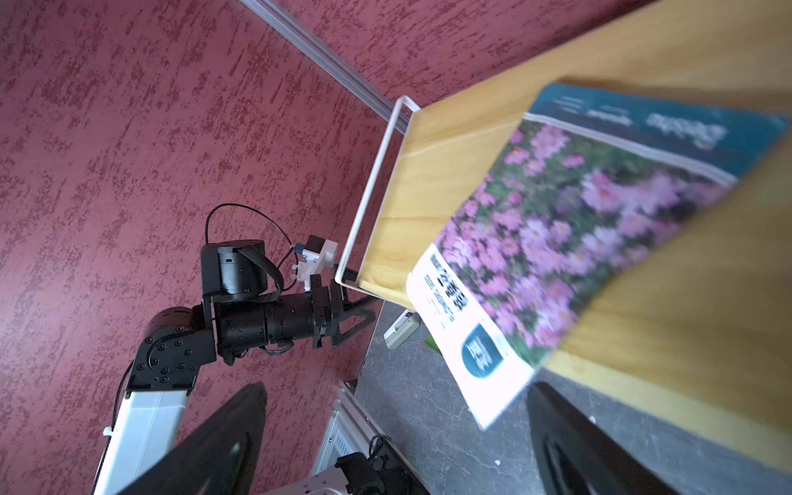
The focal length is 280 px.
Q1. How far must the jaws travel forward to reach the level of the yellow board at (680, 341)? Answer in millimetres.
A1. 16

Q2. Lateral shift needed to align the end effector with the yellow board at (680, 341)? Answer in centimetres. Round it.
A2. 11 to the right

